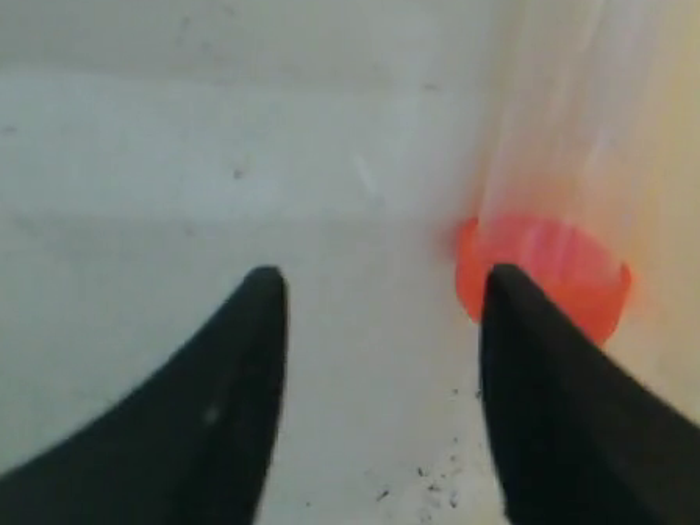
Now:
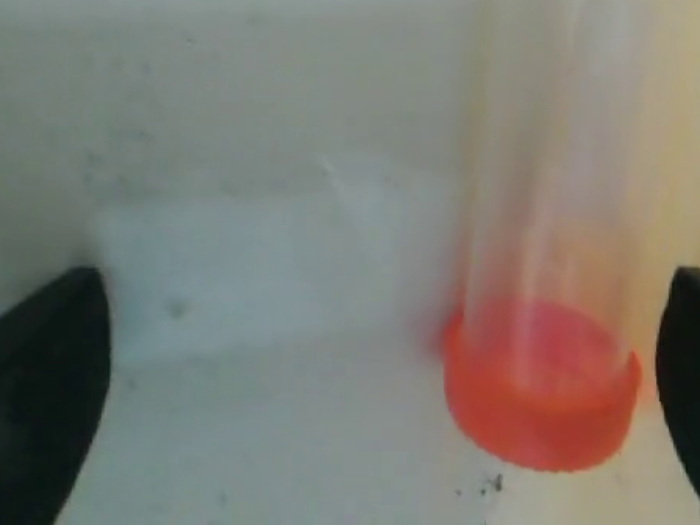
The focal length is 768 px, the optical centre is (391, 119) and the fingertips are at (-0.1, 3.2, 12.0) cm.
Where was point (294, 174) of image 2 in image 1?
[348, 70]
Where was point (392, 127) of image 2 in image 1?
[436, 40]
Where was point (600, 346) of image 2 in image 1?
[596, 252]
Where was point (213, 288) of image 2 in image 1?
[268, 159]
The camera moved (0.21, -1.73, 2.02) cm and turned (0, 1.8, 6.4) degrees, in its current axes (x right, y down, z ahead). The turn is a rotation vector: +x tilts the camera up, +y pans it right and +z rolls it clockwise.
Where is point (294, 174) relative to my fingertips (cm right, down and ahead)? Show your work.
In image 1: (348, 70)
Lens distortion: small
Without the rotation = (348, 70) rotated by (0, -1.8, -6.4) degrees = (319, 76)
Parallax in y = 76 - 174 = -98 px
Pixels from centre = 76 - 119 = -43 px
Depth = (focal length * move down - pixels from centre * move ahead) / parallax = (768 * (-1.73) - (-43) * 2.02) / (-98) = (-1328.64 - (-86.86)) / (-98) = -1241.78 / (-98) = 12.7 cm
Right of the camera = (x - centre x) * depth / focal length = (294 - 391) * 12.7 / 768 = -1.6 cm
Down from the camera = (y - centre y) * depth / focal length = (174 - 119) * 12.7 / 768 = 0.9 cm
From the fingertips = (right, down, depth) - fingertips = (-1.6, 0.9, 12.7) - (-0.1, 3.2, 12.0) = (-1.5, -2.3, 0.7) cm
Would the fingertips close on that exact spot? no
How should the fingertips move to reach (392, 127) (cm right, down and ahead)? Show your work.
In image 1: (436, 40)
Lens distortion: small
Without the rotation = (436, 40) rotated by (0, -1.8, -6.4) degrees = (403, 37)
Parallax in y = 37 - 127 = -90 px
Pixels from centre = 37 - 119 = -82 px
Depth = (focal length * move down - pixels from centre * move ahead) / parallax = (768 * (-1.73) - (-82) * 2.02) / (-90) = (-1328.64 - (-165.64)) / (-90) = -1163 / (-90) = 12.9 cm
Right of the camera = (x - centre x) * depth / focal length = (392 - 391) * 12.9 / 768 = 0.0 cm
Down from the camera = (y - centre y) * depth / focal length = (127 - 119) * 12.9 / 768 = 0.1 cm
From the fingertips = (right, down, depth) - fingertips = (0.0, 0.1, 12.9) - (-0.1, 3.2, 12.0) = (0.1, -3.1, 0.9) cm
Would the fingertips close on that exact spot? no
